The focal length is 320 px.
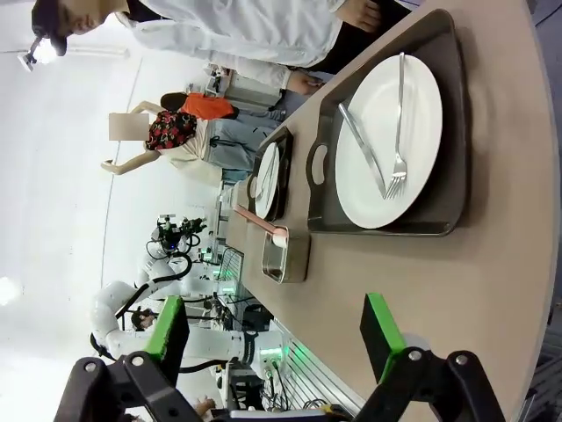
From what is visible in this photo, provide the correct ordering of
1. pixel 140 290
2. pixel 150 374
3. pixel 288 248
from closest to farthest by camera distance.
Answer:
pixel 150 374, pixel 288 248, pixel 140 290

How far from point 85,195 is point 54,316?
201.8 centimetres

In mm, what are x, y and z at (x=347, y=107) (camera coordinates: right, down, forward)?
(127, -212, 591)

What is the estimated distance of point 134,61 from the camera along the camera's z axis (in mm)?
4281

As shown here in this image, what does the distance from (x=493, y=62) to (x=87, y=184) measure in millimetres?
5029

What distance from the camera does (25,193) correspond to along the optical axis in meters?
3.784

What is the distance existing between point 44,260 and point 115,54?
3.420 metres

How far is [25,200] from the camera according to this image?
3.787m

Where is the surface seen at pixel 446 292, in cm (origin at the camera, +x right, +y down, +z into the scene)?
(18.1, 8.4, 31.3)

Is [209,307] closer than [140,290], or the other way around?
[140,290]

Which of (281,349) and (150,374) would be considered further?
(281,349)

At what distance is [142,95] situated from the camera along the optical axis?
4384mm

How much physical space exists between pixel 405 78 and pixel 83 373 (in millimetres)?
484

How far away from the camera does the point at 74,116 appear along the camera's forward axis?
400.3 centimetres

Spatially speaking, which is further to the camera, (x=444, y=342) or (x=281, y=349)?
(x=281, y=349)

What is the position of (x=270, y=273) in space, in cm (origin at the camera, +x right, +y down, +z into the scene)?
(-3.0, 14.5, 79.0)

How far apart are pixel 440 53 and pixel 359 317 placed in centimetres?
40.2

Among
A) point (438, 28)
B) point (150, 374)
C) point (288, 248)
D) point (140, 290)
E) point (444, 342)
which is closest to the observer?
point (150, 374)

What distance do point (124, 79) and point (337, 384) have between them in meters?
5.074

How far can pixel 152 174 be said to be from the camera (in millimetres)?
4527

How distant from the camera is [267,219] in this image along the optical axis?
3.273 feet

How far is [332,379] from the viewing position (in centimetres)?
76.9

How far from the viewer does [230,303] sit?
2156 mm
